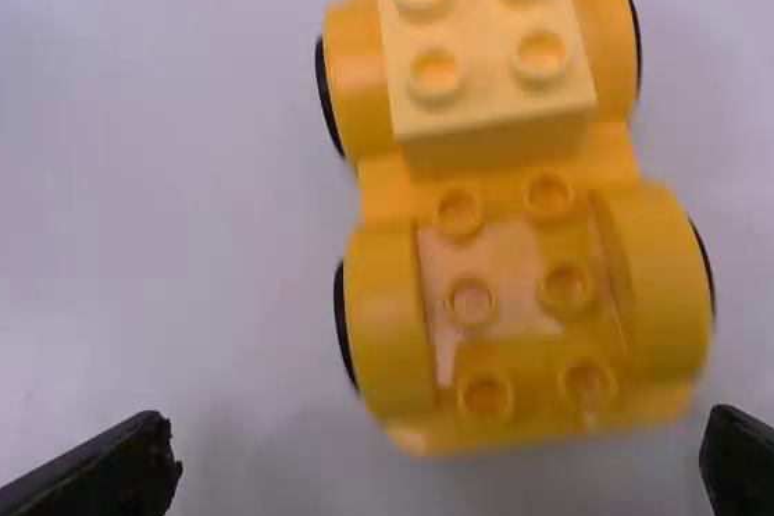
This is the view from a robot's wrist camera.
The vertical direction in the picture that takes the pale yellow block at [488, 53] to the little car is down.
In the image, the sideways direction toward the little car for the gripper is right.
